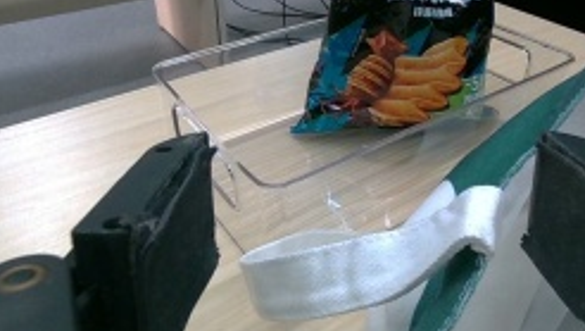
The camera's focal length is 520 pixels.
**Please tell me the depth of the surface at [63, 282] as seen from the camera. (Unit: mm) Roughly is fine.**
67 millimeters

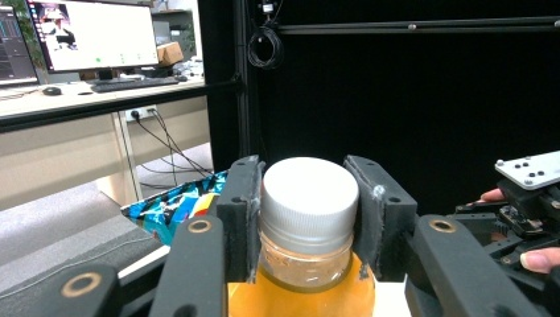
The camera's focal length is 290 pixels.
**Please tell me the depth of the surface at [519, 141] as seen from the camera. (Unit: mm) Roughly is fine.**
946 millimeters

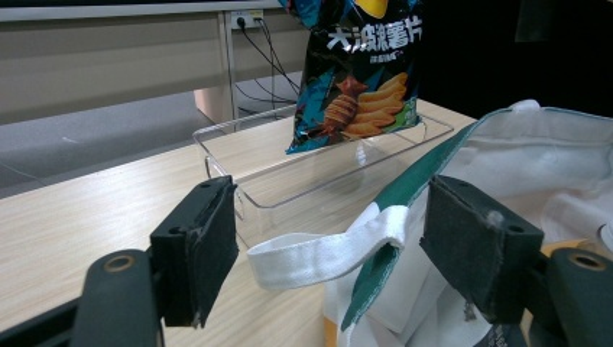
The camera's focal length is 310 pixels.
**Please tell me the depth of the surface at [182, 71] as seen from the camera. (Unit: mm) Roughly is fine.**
1419 millimeters

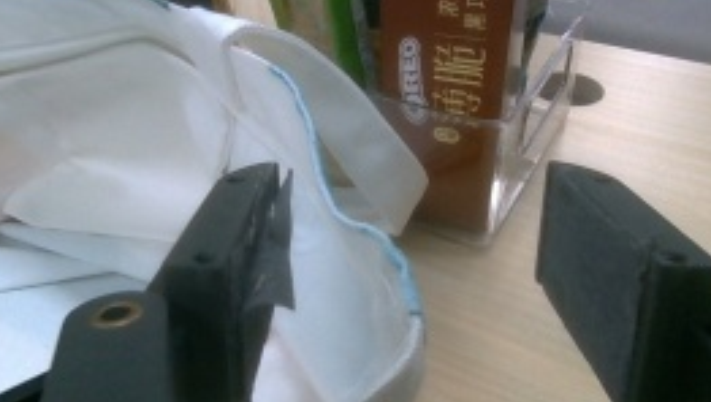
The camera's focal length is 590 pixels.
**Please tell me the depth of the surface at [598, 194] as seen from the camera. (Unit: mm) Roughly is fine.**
88 millimeters

